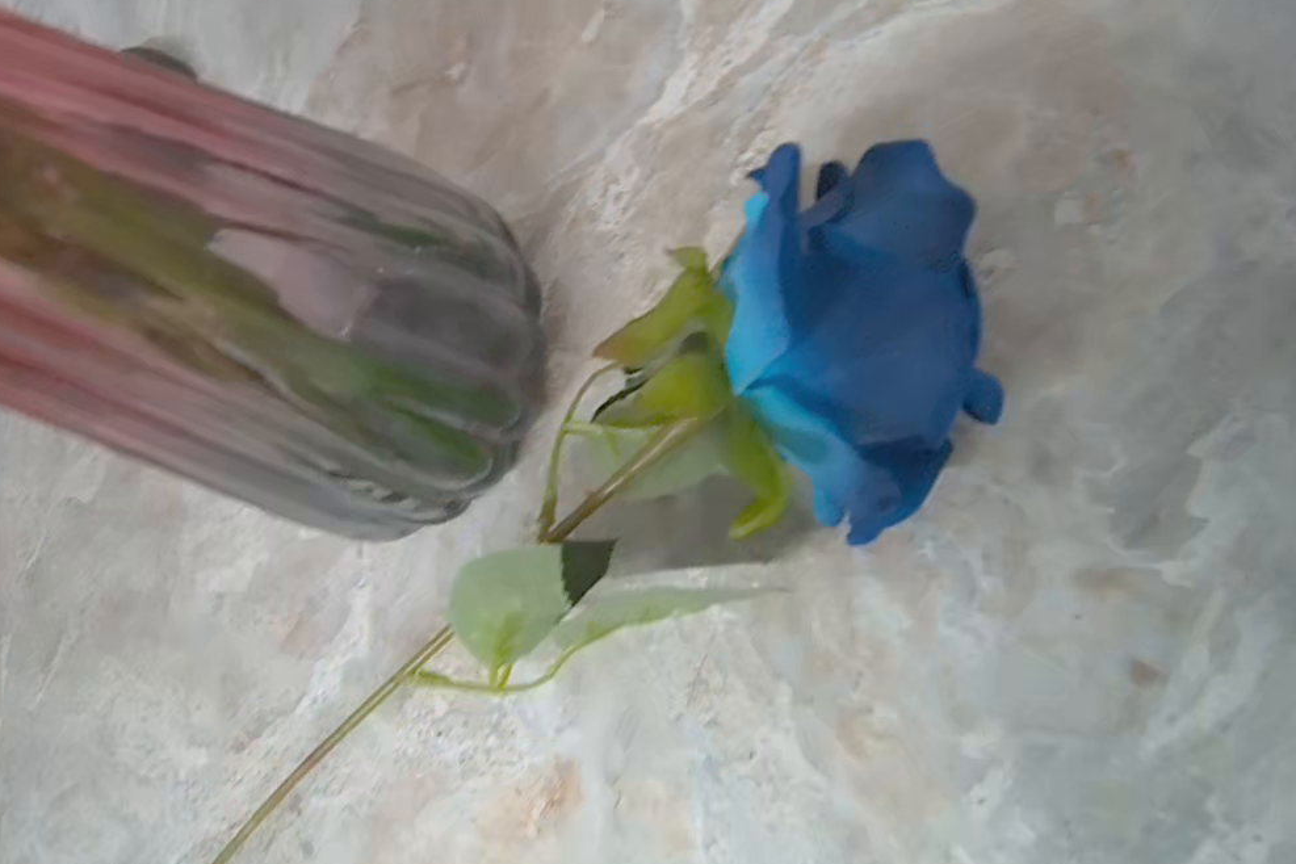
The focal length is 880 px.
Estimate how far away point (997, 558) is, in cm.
19.6
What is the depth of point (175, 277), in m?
0.186
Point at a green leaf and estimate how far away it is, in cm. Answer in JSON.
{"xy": [495, 616], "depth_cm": 20.9}
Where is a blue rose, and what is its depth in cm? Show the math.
Pixel: (854, 338)
Edge pixels: (725, 359), (982, 319)
Apparent span = √((982 - 725)² + (359 - 319)²) = 260 px
Real span ≈ 4.7 cm
Distance from the camera = focal length × real span / apparent span = 880 × 4.7 / 260 = 15.9 cm
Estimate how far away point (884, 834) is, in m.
0.199
